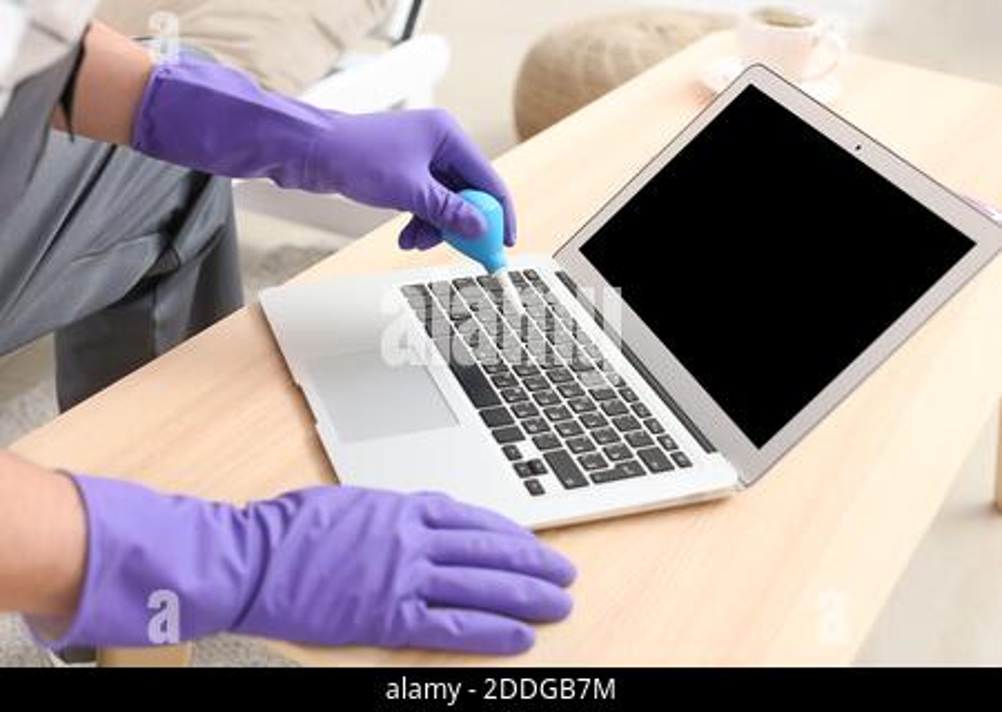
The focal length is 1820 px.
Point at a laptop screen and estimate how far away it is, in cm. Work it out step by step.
Pixel: (769, 261)
Edge pixels: (591, 261), (974, 243)
Apparent span = √((974 - 591)² + (261 - 243)²) = 383 px
Physical span ≈ 24.8 cm
Distance = focal length · physical span / apparent span = 1820 · 24.8 / 383 = 117.8 cm
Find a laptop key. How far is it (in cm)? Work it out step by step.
Pixel: (468, 372)
Edge pixels: (441, 339), (490, 406)
Apparent span = √((490 - 441)² + (406 - 339)²) = 83 px
Physical span ≈ 5.4 cm
Distance = focal length · physical span / apparent span = 1820 · 5.4 / 83 = 118.4 cm
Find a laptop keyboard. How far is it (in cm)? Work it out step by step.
Pixel: (542, 386)
Edge pixels: (430, 283), (657, 475)
Apparent span = √((657 - 430)² + (475 - 283)²) = 297 px
Physical span ≈ 19.1 cm
Distance = focal length · physical span / apparent span = 1820 · 19.1 / 297 = 117.0 cm
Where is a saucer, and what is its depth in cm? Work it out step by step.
Pixel: (735, 67)
Edge pixels: (702, 72), (840, 90)
Apparent span = √((840 - 702)² + (90 - 72)²) = 139 px
Physical span ≈ 12.7 cm
Distance = focal length · physical span / apparent span = 1820 · 12.7 / 139 = 166.3 cm
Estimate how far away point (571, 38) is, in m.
2.243
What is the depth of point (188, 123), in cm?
130.0
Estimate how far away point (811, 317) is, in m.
1.139
